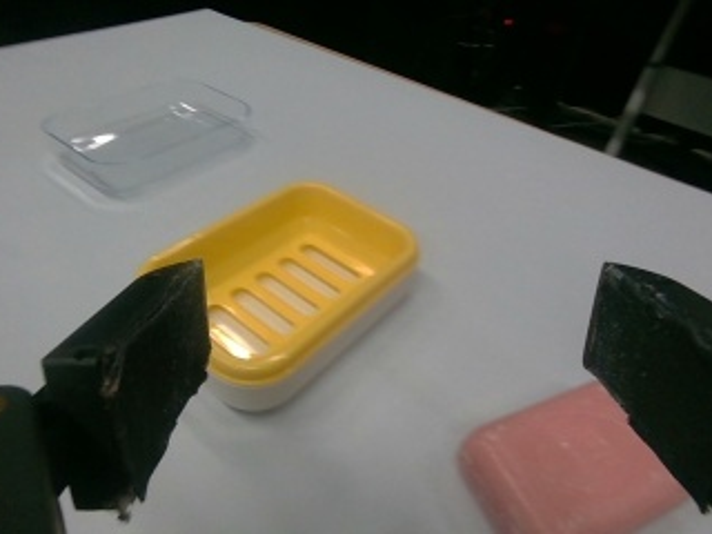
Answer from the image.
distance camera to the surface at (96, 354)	6.1 centimetres
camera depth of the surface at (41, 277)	26.4 centimetres
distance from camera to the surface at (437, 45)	163.8 centimetres
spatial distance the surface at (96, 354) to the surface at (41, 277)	24.8 centimetres
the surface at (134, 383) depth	6.6 centimetres
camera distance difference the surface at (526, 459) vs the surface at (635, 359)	9.8 centimetres
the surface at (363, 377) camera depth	23.4 centimetres
